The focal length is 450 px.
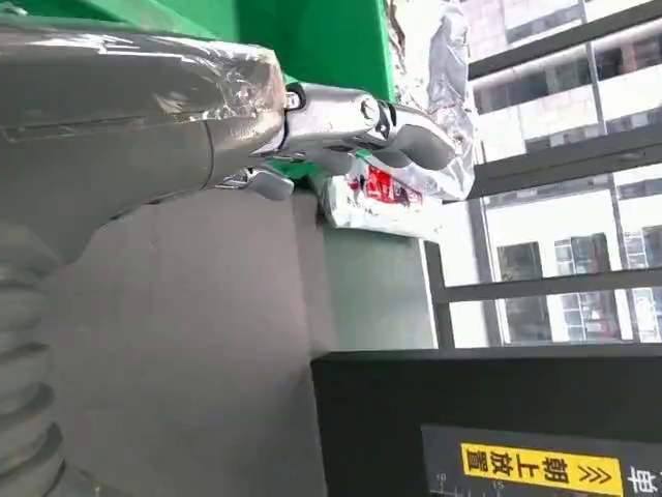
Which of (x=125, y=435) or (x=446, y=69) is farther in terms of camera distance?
(x=446, y=69)

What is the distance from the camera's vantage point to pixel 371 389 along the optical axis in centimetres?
33.8

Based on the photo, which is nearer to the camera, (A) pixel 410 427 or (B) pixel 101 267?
(B) pixel 101 267

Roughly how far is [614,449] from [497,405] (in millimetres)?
66

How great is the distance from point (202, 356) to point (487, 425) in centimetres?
18.8

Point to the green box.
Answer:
[306, 41]

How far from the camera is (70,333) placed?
20.8cm

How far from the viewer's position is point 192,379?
0.880 ft

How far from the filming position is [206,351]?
0.922 feet

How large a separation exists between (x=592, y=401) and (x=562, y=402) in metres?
0.016

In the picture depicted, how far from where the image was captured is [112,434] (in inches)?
8.66

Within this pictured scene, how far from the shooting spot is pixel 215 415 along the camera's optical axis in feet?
0.922

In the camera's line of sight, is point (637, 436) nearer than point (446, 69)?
Yes

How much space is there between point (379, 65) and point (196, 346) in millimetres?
287

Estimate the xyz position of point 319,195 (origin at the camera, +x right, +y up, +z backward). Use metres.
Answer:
(-0.011, 0.051, -0.428)

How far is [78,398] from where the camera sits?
0.207m

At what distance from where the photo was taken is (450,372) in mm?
304

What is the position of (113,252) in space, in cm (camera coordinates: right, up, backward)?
(-11.4, -0.2, -23.4)
